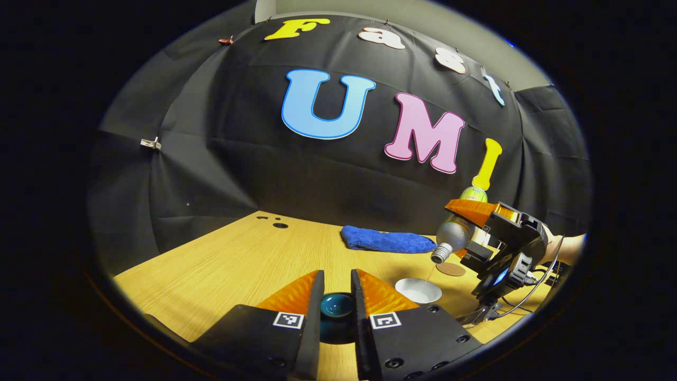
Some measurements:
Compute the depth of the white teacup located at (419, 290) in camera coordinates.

0.224 m.

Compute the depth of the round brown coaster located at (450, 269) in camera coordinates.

0.356 m.

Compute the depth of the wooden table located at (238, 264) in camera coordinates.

0.259 m.

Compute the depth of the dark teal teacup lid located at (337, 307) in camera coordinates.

0.091 m.

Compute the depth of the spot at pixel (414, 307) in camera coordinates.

0.067 m.

